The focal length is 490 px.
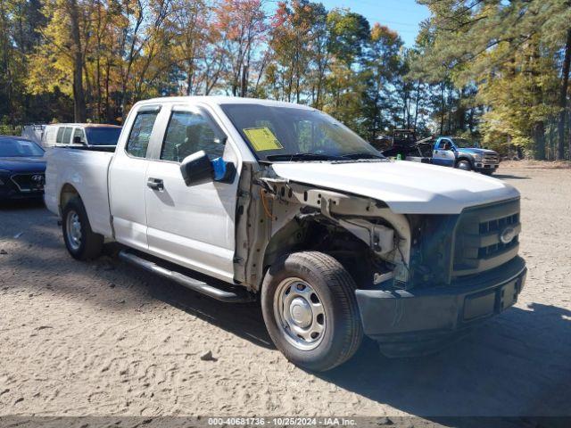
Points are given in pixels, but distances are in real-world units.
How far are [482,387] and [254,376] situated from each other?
1.53 metres

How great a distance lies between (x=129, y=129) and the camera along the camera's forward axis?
5086mm

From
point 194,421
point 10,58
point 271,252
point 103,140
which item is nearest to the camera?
point 194,421

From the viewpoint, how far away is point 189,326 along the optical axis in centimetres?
421

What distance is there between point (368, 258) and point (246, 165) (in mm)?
1128

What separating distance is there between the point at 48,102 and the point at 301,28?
93.1 feet

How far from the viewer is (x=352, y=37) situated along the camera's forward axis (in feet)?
129

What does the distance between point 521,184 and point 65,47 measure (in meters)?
19.5

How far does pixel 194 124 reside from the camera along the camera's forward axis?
4.33 meters

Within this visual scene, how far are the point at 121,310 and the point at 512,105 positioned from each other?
29878 millimetres

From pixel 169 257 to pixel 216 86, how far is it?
2701cm

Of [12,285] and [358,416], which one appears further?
[12,285]

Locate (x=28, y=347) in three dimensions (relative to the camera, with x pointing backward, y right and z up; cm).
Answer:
(-377, -198, -103)

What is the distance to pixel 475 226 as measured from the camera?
317cm

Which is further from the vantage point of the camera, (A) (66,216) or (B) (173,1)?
(B) (173,1)

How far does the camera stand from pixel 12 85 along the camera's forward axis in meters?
34.2

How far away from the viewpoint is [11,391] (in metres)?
3.14

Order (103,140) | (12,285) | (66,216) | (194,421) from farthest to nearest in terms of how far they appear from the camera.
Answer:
(103,140) → (66,216) → (12,285) → (194,421)

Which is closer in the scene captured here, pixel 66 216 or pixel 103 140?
pixel 66 216

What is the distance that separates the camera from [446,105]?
171 feet

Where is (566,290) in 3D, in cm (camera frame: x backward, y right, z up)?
(-511, 293, -80)

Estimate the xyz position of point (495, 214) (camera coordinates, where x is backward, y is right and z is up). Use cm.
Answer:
(-332, 143, 0)

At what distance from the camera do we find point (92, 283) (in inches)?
208
